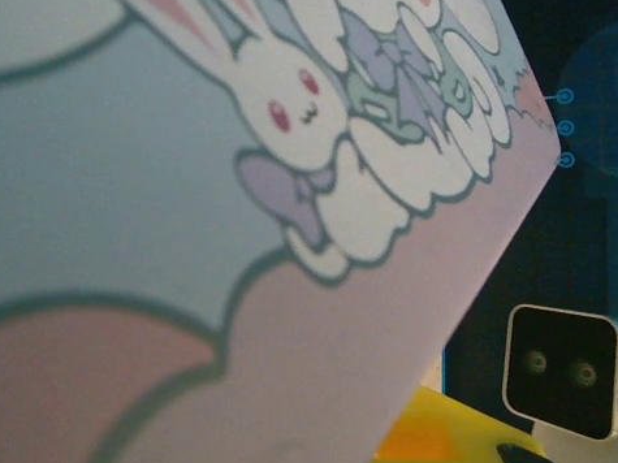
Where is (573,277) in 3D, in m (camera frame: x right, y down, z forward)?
(0.299, 0.052, 0.581)

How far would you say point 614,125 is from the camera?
1.837ft

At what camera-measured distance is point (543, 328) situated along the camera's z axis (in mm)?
193

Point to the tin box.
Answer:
(141,148)

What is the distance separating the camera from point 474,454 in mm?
62

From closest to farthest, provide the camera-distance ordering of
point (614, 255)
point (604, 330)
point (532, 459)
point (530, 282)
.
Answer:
1. point (532, 459)
2. point (604, 330)
3. point (614, 255)
4. point (530, 282)

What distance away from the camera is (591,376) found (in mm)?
179

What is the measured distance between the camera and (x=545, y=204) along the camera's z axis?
59.3cm

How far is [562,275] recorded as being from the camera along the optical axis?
1.921 feet

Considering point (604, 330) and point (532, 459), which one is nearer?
point (532, 459)

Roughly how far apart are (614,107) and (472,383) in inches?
14.12

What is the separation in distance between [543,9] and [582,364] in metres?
0.544

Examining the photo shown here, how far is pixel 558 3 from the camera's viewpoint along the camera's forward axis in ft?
1.907

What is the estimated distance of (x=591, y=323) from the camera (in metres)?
0.181

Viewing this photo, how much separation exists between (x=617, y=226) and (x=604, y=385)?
45.7 cm

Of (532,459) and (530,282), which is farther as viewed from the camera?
(530,282)

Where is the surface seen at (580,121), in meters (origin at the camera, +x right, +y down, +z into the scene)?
(0.310, -0.126, 0.575)

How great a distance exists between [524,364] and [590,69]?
502 millimetres
